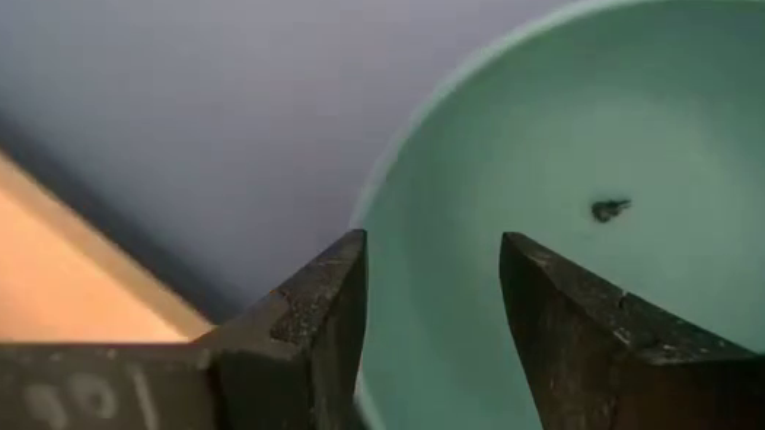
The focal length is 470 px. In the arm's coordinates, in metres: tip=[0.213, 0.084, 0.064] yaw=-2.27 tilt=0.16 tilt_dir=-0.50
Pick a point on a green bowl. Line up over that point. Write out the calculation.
Green bowl: at (555, 111)
Where the gripper would land: (426, 189)
Offset right in the image ≈ 0.046 m
Offset up in the image ≈ 0.028 m
Image right, in the arm's axes = (cos(yaw), sin(yaw)) = (cos(-2.27), sin(-2.27)) = (-0.644, -0.765)
Image up, in the arm's axes = (-sin(yaw), cos(yaw)) = (0.765, -0.644)
Move = offset right × image right + offset up × image up = 0.046 × (-0.644, -0.765) + 0.028 × (0.765, -0.644) = (-0.008, -0.053) m
Goal = tip + move = (0.213, 0.084) + (-0.008, -0.053) = (0.205, 0.031) m
Distance to move = √((-0.008)² + (-0.053)²) = 0.054 m
Lined up already (within 0.02 m)? 0.054 ≥ 0.02, so no
